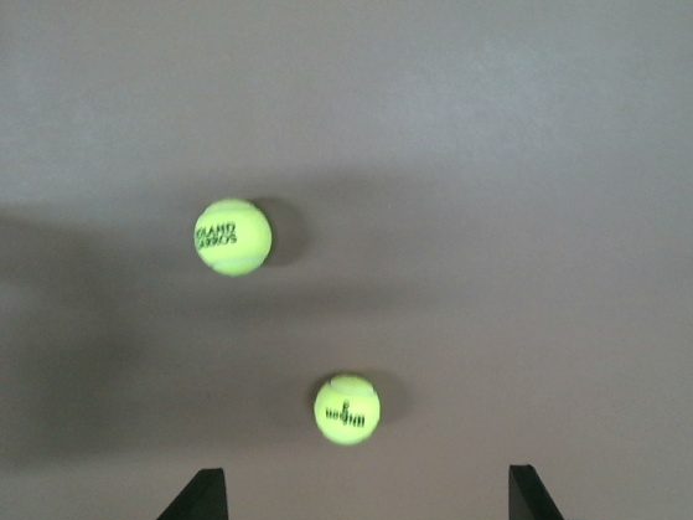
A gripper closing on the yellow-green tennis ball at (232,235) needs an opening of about 7 centimeters.
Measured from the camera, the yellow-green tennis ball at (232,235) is 42 centimeters away.
